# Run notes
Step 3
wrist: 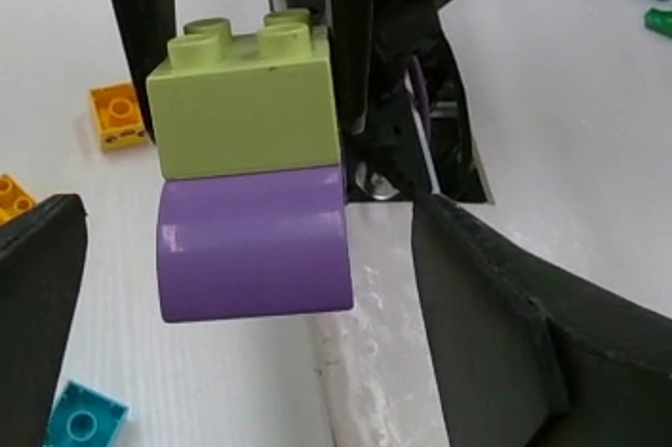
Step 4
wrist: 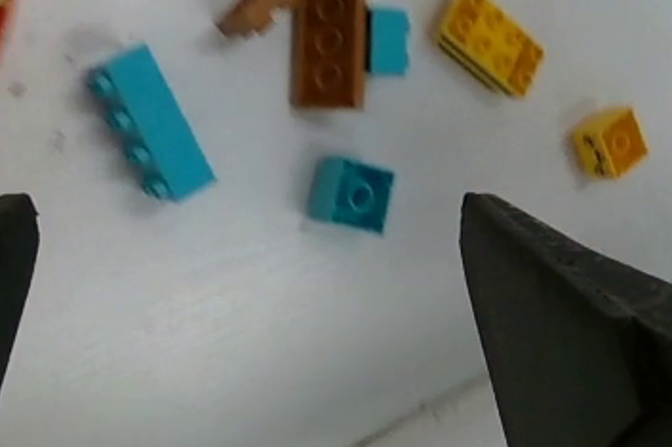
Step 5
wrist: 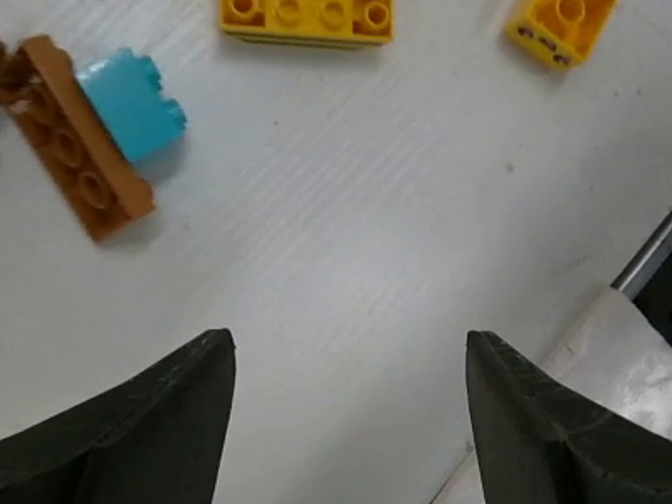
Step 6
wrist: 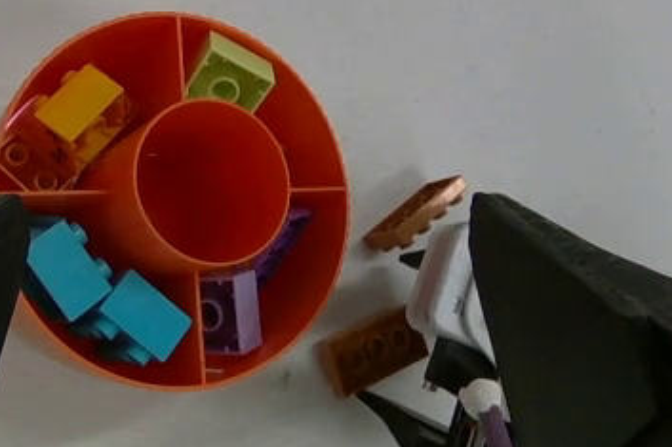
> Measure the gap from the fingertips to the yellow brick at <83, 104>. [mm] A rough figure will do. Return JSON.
{"value_mm": 158}
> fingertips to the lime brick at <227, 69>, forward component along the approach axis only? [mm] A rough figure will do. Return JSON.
{"value_mm": 135}
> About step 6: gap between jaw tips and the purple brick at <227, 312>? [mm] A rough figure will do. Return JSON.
{"value_mm": 161}
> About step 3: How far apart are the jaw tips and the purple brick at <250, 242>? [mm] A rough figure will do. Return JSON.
{"value_mm": 27}
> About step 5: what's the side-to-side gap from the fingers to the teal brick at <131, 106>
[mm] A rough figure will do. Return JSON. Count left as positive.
{"left_mm": 69}
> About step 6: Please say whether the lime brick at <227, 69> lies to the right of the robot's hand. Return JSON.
{"value": false}
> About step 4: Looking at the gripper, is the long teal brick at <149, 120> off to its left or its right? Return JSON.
{"value": "left"}
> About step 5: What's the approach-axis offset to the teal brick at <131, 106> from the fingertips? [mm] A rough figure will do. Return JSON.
{"value_mm": 90}
